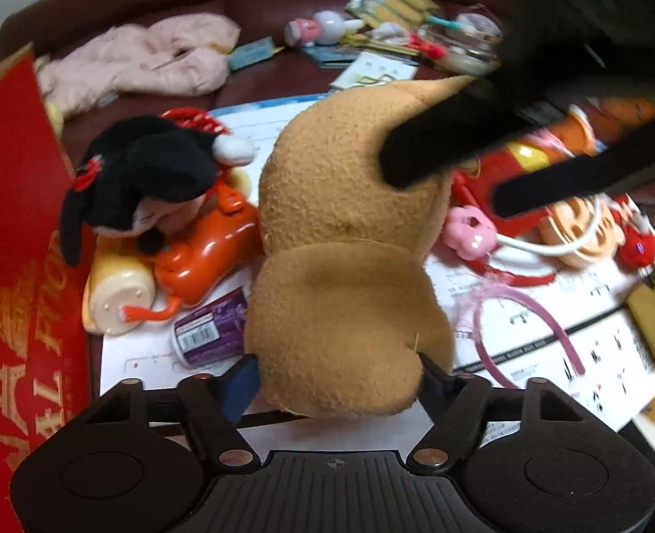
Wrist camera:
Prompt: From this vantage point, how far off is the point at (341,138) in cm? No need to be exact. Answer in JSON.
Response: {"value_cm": 14}

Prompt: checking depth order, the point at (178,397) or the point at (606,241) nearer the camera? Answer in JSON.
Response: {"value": "point at (178,397)"}

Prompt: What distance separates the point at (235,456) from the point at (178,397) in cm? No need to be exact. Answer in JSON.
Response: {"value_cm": 4}

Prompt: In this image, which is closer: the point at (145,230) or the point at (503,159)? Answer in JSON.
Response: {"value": "point at (145,230)"}

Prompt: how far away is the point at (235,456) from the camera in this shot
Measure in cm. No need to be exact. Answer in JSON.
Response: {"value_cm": 6}

